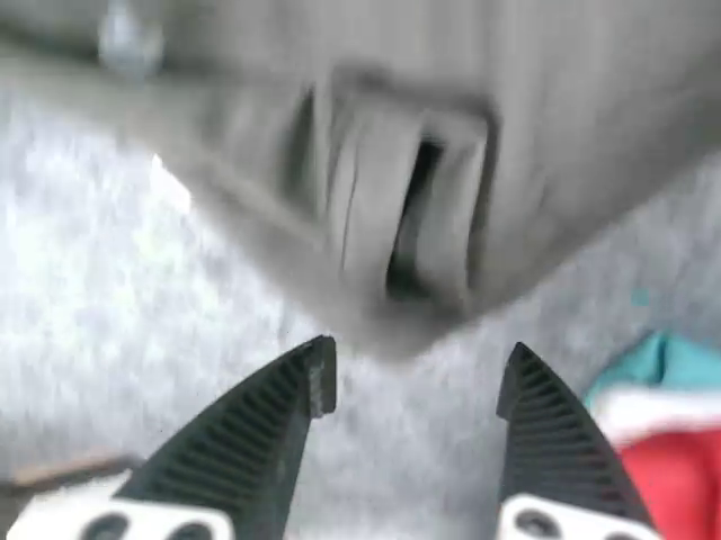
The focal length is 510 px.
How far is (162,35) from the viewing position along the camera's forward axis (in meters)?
0.132

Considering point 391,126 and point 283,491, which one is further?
point 391,126

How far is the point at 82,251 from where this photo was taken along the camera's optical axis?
0.160 m

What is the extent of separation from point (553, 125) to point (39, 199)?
152 mm

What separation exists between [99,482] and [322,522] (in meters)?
0.091

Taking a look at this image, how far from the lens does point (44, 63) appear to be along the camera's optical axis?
0.135 m

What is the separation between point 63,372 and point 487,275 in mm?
152

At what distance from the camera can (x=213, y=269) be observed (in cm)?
16.3

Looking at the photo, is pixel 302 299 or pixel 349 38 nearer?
pixel 349 38

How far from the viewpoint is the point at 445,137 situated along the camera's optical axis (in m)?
0.140

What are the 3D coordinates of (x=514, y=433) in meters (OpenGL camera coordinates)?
(0.027, -0.031, -0.095)

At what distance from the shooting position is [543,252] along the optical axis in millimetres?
159

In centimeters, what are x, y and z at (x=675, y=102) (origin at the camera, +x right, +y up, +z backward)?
(8.3, 4.6, -13.9)

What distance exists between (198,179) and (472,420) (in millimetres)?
127

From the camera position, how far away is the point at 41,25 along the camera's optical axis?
0.430 feet

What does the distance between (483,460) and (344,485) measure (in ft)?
0.184

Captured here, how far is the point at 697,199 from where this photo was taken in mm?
150

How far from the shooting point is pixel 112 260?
0.162 m

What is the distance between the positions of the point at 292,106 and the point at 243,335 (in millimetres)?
79

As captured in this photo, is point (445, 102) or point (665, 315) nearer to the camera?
point (445, 102)

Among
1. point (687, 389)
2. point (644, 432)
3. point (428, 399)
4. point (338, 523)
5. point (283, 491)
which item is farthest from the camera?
point (338, 523)

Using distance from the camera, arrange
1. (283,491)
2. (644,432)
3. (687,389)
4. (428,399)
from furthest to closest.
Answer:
(428,399) → (687,389) → (644,432) → (283,491)

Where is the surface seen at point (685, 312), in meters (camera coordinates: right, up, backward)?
(0.103, -0.014, -0.167)
